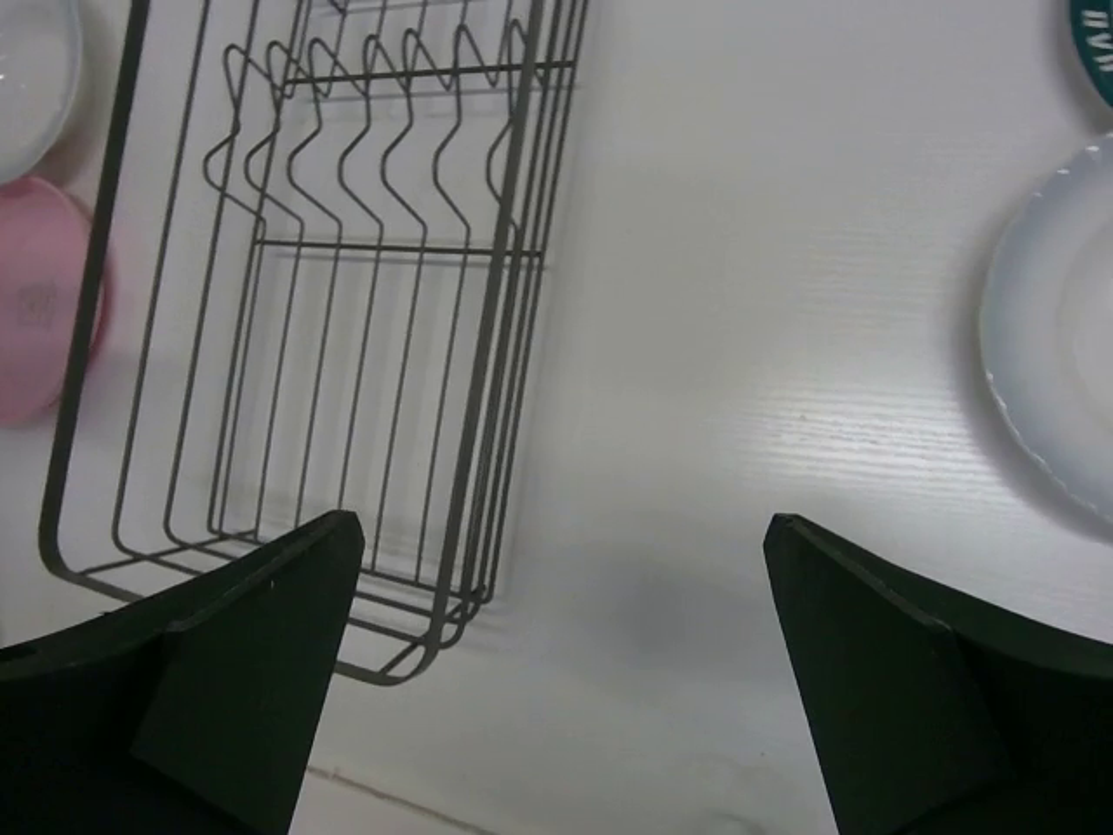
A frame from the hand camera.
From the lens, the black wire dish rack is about 45.1 cm away.
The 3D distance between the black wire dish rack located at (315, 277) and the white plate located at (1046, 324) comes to 41.2 cm.
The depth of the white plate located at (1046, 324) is 30.2 cm.
